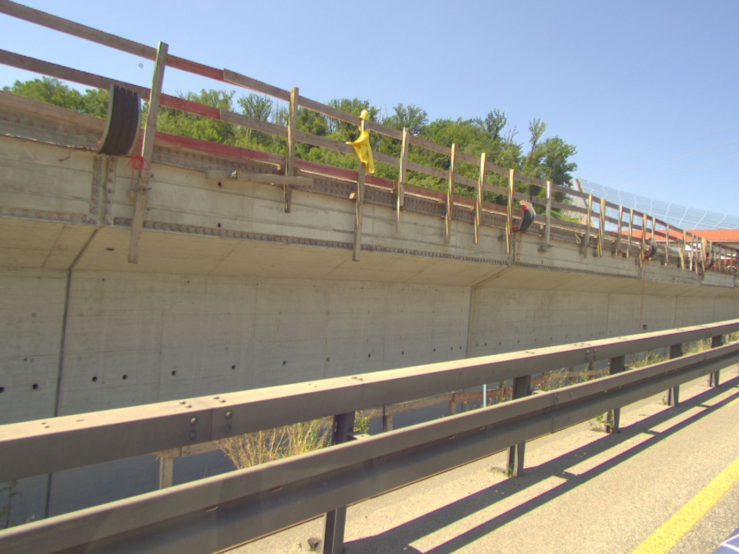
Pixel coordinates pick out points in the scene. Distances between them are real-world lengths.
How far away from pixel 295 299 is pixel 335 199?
6.54 ft

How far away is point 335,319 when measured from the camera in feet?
34.8

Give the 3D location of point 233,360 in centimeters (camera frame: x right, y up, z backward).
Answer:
(-231, -137, -882)

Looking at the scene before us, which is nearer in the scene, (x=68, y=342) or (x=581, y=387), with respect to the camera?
(x=68, y=342)

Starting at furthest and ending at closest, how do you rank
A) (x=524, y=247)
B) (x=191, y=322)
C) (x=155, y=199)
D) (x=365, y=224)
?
(x=524, y=247), (x=365, y=224), (x=191, y=322), (x=155, y=199)

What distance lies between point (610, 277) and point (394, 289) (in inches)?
409

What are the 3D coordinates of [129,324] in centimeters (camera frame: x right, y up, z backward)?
(-353, -67, -748)

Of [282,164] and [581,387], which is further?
[581,387]

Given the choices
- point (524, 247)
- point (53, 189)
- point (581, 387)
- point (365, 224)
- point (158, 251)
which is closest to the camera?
point (53, 189)

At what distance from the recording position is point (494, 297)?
15.0 metres

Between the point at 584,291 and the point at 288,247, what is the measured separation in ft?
46.5

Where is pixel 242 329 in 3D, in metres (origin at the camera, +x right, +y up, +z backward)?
(-2.19, -0.87, -8.98)

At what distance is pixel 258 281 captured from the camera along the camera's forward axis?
9186 mm

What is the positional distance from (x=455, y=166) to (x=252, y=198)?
5019mm

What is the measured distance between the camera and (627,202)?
18.7 m

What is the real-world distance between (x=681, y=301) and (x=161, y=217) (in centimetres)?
2939

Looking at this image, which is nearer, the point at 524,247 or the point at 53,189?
the point at 53,189

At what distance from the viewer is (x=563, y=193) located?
15.1 metres

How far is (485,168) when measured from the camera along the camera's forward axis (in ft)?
39.6

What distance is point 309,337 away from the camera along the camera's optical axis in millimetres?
10115

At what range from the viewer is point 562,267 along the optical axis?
51.6 ft

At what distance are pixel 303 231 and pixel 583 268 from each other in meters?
11.1

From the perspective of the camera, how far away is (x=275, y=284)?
31.1ft
